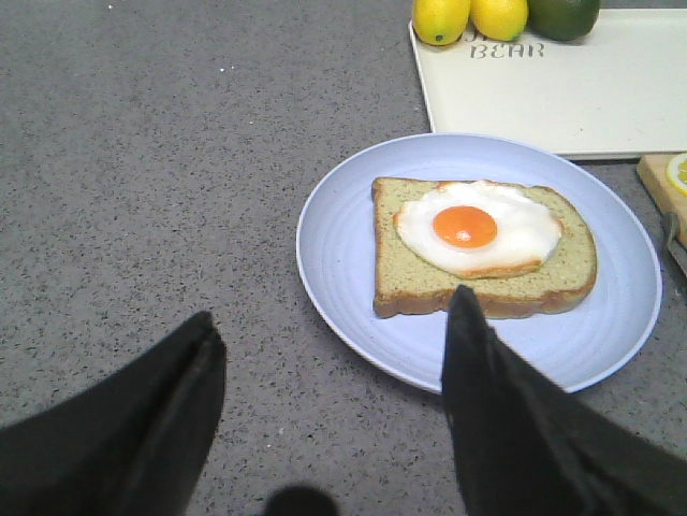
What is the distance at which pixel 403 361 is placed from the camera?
305 millimetres

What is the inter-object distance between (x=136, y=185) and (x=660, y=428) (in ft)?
1.29

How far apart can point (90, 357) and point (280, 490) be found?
0.467ft

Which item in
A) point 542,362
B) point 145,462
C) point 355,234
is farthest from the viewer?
point 355,234

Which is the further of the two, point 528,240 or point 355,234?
point 355,234

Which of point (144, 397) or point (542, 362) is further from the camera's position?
point (542, 362)

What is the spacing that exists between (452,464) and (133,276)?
23.7 cm

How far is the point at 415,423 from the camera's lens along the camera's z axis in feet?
0.95

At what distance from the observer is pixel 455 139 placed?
0.42m

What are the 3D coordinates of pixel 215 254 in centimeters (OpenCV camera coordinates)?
(-9.2, 1.4, 37.7)

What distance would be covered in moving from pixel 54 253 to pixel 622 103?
1.637ft

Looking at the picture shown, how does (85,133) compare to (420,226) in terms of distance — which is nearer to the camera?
(420,226)

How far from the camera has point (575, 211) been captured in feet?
1.21

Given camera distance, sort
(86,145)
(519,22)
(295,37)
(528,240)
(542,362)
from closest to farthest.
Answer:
(542,362) < (528,240) < (86,145) < (519,22) < (295,37)

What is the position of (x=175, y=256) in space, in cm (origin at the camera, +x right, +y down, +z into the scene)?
(-12.0, 1.6, 37.5)

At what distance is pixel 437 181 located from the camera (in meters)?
0.39

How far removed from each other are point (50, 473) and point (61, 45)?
2.134 feet

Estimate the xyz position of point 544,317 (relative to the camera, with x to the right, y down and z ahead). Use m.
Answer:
(0.127, 0.053, 0.335)

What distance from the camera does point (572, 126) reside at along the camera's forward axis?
47.1 centimetres

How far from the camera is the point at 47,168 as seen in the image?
44.4 centimetres

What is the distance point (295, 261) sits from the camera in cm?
37.4

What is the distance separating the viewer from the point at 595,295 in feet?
1.12

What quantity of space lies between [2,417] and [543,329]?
318mm
